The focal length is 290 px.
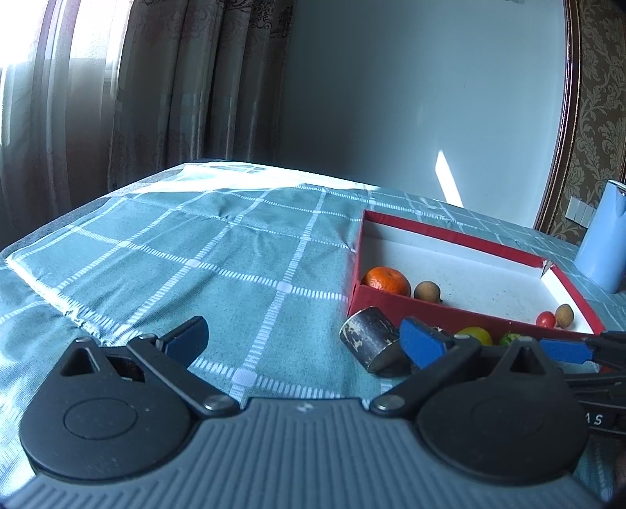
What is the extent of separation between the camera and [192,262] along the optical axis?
263 millimetres

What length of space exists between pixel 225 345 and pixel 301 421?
14.0cm

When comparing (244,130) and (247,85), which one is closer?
(247,85)

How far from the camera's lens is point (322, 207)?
45.9 centimetres

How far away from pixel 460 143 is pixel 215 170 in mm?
953

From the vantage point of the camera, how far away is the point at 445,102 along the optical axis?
3.180 ft

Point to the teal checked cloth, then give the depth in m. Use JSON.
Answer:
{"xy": [195, 251], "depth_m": 0.282}

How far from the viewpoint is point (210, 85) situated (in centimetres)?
85.0

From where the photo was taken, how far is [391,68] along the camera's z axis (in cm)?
101.1

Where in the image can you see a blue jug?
(604,243)

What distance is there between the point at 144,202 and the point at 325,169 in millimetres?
1018

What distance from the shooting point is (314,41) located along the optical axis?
108.2 cm

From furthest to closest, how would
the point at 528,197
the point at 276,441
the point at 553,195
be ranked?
the point at 528,197 → the point at 553,195 → the point at 276,441

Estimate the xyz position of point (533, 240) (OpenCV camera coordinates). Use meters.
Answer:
(0.553, -0.019, 0.547)

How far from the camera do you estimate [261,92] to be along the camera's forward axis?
1.123m

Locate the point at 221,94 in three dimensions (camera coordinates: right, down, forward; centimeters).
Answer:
(-29.4, -54.0, 89.3)

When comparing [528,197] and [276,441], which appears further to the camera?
[528,197]

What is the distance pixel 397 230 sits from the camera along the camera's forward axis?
0.374m

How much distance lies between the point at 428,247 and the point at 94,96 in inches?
33.49
